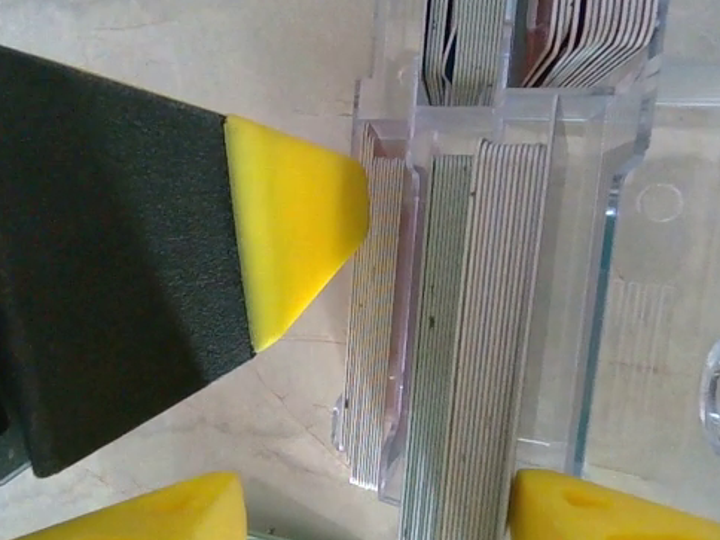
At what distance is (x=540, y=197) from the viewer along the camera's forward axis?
8.7cm

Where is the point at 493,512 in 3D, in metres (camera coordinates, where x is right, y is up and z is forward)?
(0.022, -0.039, 0.093)

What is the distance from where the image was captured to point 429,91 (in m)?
0.113

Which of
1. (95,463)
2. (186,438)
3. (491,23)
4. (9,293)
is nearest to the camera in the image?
(9,293)

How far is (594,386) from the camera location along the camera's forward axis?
0.177m

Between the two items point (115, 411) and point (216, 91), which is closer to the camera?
point (115, 411)

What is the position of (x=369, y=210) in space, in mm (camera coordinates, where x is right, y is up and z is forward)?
(2, 12, 116)

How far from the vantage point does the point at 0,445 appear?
0.281 feet

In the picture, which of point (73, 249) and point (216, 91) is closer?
point (73, 249)

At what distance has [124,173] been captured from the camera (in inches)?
3.03

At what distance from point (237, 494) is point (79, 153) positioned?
0.055 metres

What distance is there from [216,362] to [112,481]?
0.214 meters

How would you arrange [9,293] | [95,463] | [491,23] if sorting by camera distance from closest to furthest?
1. [9,293]
2. [491,23]
3. [95,463]

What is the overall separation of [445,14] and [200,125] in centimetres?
5.4

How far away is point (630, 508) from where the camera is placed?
0.242 feet

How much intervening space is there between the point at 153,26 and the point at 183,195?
18.2 cm

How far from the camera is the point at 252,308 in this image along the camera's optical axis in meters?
0.088

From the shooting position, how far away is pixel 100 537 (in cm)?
7.1

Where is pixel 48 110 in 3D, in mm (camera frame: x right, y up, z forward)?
(-38, 20, 72)

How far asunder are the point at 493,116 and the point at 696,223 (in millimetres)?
90

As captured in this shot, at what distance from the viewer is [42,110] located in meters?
0.072

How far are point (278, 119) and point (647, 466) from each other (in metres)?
0.167

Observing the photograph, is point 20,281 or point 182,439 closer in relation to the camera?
point 20,281
